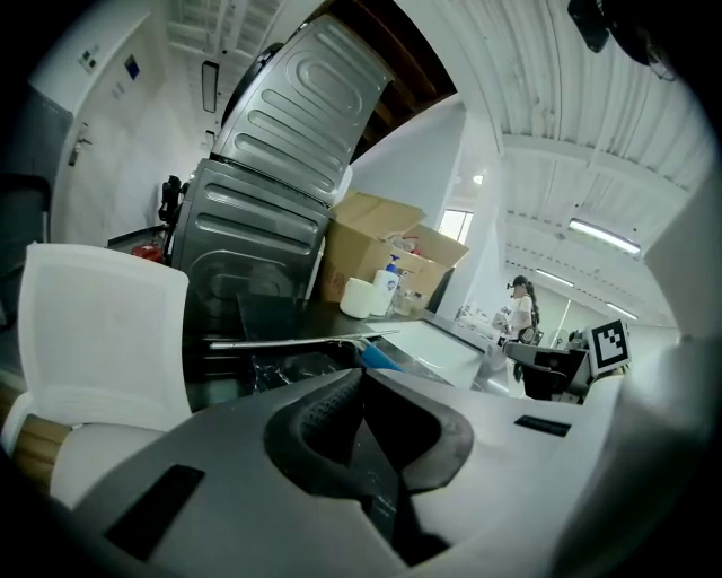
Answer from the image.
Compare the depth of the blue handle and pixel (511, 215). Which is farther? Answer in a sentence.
The farther one is pixel (511, 215).
